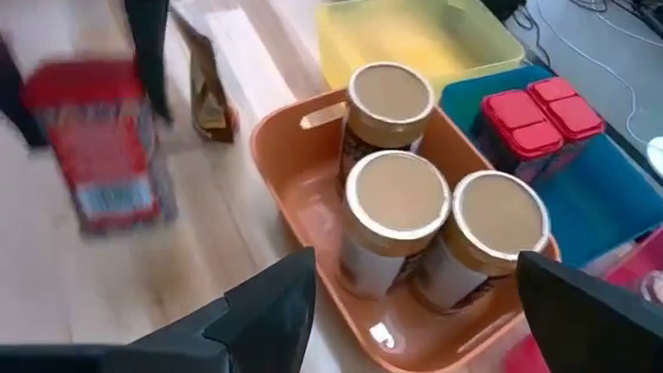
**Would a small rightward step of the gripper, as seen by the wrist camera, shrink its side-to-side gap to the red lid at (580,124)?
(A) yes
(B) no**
A

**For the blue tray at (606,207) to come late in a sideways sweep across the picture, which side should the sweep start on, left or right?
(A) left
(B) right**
A

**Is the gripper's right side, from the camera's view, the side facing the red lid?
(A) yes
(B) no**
A

